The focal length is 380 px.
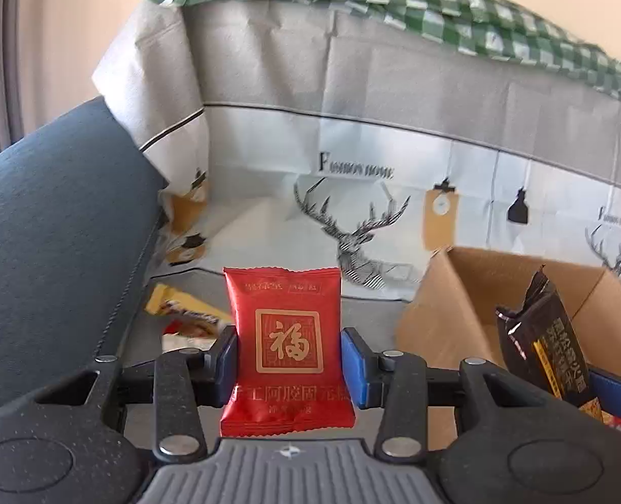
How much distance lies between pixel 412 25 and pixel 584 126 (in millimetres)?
423

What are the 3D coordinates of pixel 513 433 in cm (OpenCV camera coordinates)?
(4.0, 3.6, 6.1)

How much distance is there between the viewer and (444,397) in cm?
9.2

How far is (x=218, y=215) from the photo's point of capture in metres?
0.550

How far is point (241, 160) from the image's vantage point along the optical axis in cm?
53.2

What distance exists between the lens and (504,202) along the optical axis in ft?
2.026

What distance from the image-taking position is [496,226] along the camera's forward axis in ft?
2.033

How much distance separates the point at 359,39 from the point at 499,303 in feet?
1.377

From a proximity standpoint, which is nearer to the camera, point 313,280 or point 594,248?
point 313,280

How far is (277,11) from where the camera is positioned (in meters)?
0.472

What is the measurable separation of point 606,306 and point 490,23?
1.564 ft

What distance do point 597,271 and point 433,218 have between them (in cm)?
29.1

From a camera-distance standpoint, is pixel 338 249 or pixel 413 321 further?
pixel 338 249

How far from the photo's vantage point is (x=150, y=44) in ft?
1.361

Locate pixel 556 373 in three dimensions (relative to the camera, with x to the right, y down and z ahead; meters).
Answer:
(0.103, 0.051, 0.127)

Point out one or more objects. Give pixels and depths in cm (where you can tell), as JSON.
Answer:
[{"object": "red snack packet", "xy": [288, 347], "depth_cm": 14.6}, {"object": "brown bar", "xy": [551, 337], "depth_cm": 13.3}, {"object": "deer-print cover", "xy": [358, 235], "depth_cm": 58.6}, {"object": "open cardboard box", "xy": [467, 291]}]

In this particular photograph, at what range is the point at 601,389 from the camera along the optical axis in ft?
0.443

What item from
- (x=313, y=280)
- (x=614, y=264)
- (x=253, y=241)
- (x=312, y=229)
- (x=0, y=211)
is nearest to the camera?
(x=313, y=280)
